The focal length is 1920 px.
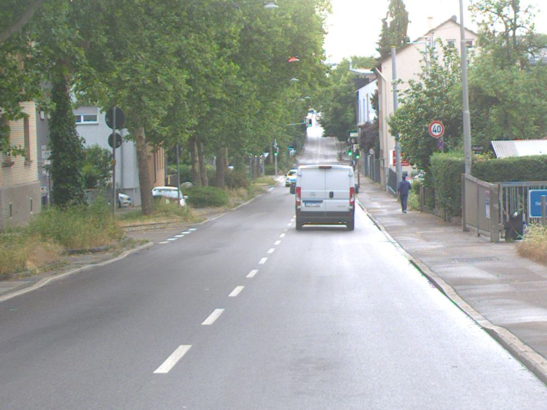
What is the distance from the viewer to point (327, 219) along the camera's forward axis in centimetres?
6582

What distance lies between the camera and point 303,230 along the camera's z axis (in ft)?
197

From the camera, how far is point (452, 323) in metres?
22.5

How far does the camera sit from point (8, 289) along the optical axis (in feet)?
98.7

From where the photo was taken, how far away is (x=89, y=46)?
4609 cm

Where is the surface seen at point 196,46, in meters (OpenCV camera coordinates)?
(-2.70, -5.52, 67.57)

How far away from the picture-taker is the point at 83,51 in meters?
46.0

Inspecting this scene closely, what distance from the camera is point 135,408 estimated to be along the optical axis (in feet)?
46.6

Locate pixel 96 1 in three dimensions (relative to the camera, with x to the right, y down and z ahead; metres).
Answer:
(-4.18, -4.78, 45.72)

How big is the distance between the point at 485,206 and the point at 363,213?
6.10 metres

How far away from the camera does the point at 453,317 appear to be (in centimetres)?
2349

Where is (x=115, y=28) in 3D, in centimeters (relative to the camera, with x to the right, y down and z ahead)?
(-379, -421, 4639)

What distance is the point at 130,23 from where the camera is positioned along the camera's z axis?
5289cm
